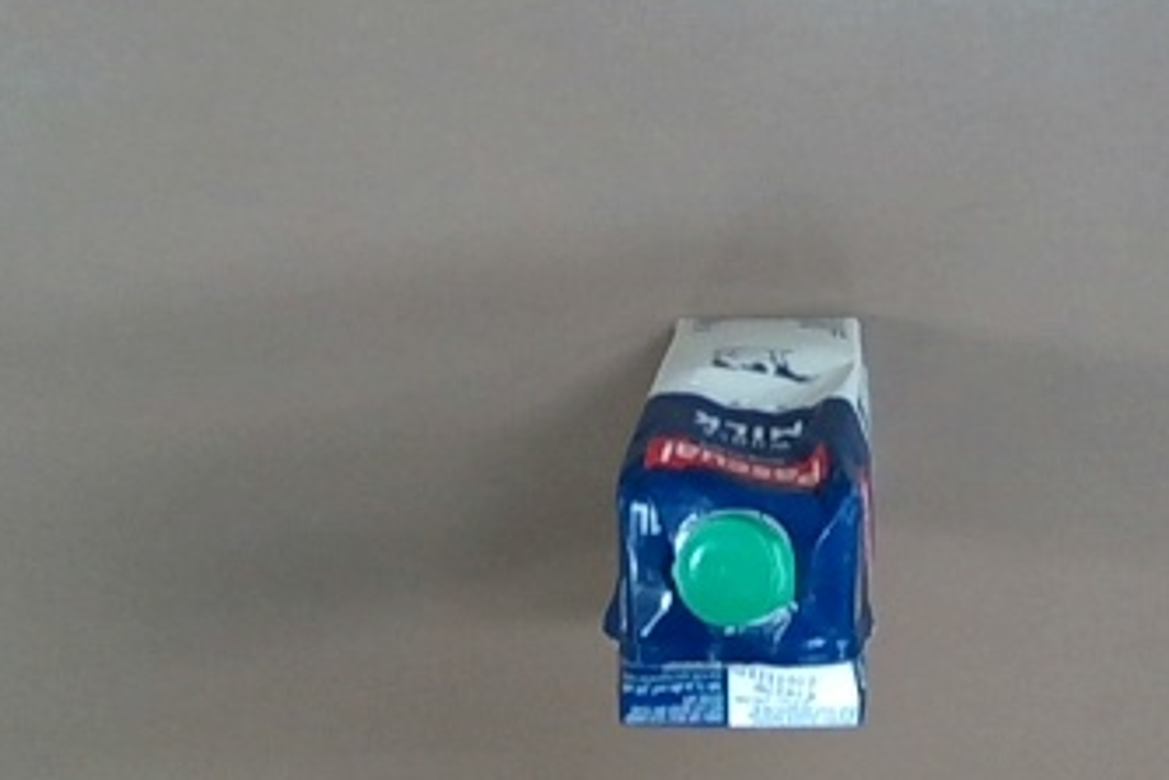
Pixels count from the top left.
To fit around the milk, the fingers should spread 71 millimetres.
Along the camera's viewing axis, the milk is 375 millimetres out.
